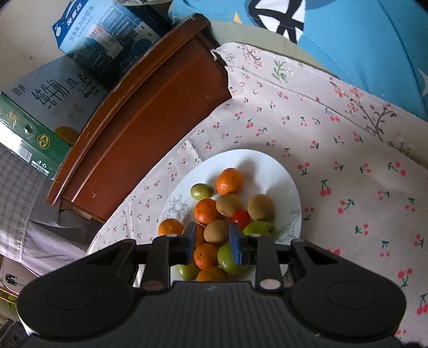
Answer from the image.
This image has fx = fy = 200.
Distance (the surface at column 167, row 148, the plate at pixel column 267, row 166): 224 millimetres
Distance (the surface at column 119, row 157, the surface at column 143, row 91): 136 millimetres
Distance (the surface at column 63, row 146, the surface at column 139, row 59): 202 millimetres
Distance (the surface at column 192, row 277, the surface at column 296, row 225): 122 millimetres
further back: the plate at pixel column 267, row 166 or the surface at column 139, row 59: the surface at column 139, row 59
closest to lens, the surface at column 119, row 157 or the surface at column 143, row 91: the surface at column 143, row 91
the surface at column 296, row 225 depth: 160 millimetres
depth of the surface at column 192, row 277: 199 millimetres
